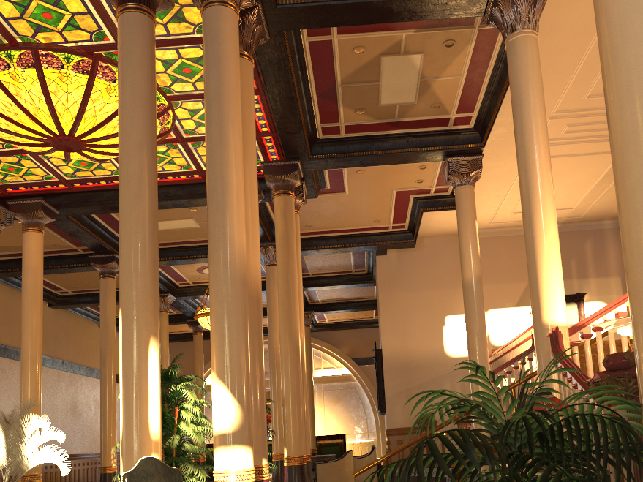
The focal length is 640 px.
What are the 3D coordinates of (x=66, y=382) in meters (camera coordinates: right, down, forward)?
(-8.23, 4.62, 20.82)

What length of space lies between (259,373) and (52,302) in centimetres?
1551

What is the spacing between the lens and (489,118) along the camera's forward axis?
10493 millimetres

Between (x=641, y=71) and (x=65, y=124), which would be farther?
(x=65, y=124)

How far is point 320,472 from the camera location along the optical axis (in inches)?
521

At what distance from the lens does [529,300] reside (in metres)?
16.1

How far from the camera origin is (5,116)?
364 inches

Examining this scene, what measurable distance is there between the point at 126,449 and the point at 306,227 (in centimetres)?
1028

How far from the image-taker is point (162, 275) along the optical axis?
60.9 ft

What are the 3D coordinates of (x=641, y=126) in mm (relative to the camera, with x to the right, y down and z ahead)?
(1171, -419, 2374)

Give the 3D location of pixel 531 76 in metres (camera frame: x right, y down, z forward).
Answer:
(2.25, -1.75, 7.15)

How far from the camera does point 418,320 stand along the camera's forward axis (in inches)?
644

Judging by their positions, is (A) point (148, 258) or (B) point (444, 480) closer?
(B) point (444, 480)

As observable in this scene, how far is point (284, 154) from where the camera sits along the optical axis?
1118 centimetres

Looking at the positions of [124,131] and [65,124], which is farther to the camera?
[65,124]

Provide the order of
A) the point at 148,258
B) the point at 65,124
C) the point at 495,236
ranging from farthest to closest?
the point at 495,236
the point at 65,124
the point at 148,258

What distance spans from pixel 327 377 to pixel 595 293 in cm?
1362

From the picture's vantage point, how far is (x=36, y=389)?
11.4 meters

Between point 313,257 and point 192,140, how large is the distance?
7430mm

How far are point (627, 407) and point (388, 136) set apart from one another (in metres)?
9.25

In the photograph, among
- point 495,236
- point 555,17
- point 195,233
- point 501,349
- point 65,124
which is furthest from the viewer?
point 495,236

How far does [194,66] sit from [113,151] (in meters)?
2.10

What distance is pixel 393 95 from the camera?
10.1 metres
